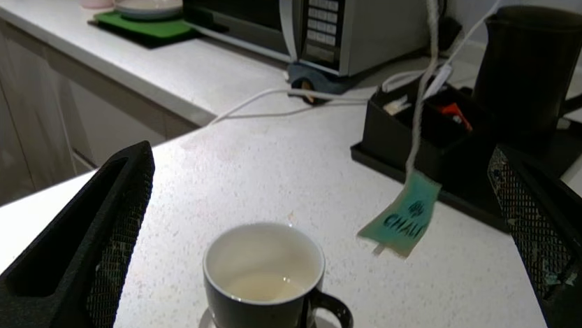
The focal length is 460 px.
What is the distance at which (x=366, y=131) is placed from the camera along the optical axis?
600 mm

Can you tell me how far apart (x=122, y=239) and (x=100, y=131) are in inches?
45.06

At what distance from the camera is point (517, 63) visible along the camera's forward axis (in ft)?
1.983

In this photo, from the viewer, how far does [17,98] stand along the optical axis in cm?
145.5

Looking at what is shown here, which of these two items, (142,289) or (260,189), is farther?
(260,189)

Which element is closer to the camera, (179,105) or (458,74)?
(179,105)

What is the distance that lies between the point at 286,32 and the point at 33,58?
0.850 metres

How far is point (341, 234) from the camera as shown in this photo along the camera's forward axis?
50.9 centimetres

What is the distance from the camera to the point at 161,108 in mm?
894

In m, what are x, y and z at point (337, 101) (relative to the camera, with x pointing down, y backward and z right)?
(-0.106, -0.793, 0.082)

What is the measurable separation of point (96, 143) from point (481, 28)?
96.7 cm

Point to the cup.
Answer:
(264, 291)

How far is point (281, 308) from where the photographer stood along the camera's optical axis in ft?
1.022

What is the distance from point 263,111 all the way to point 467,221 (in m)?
0.376

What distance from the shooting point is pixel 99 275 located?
9.1 centimetres

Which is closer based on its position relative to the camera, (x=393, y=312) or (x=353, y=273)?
(x=393, y=312)

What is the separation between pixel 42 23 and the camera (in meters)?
1.133

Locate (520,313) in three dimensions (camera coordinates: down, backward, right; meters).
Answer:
(0.140, -0.421, 0.215)
